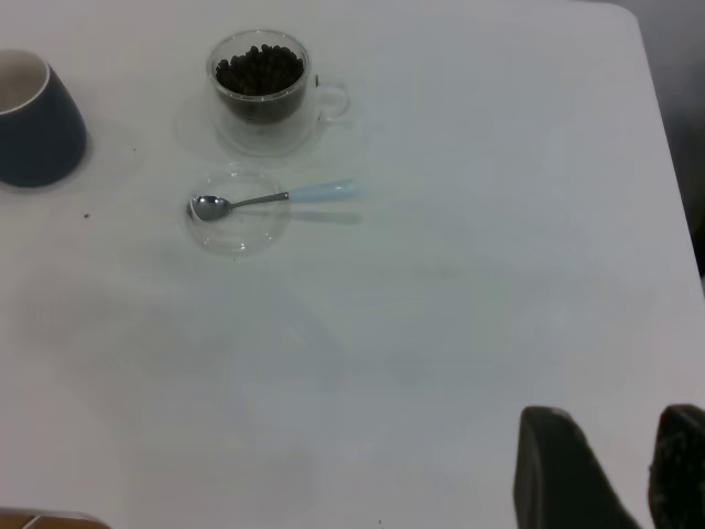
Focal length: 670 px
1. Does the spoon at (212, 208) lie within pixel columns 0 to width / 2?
yes
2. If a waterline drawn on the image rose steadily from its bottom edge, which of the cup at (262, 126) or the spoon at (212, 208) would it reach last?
the cup
